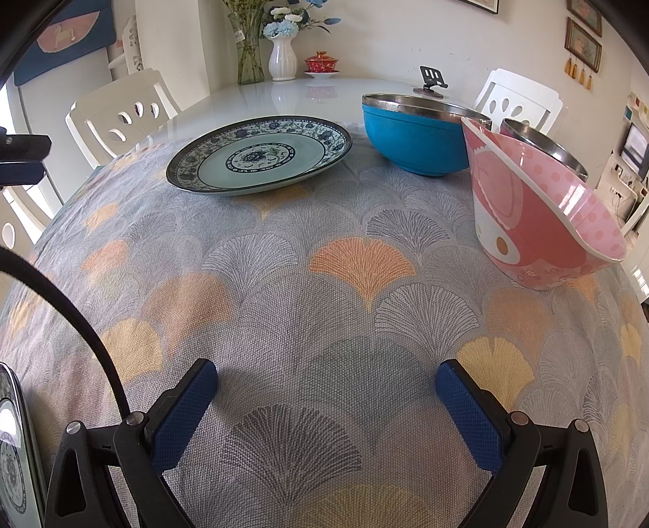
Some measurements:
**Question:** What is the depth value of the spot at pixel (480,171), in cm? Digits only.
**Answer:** 11.5

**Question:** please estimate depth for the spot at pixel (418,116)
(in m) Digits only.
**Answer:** 0.154

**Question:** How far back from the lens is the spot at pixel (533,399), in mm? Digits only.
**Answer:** 84

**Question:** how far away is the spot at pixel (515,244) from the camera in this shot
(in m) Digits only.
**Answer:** 0.113

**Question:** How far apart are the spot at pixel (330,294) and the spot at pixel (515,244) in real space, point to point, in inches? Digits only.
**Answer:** 4.1

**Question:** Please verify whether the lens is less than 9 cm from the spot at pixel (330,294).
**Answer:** No

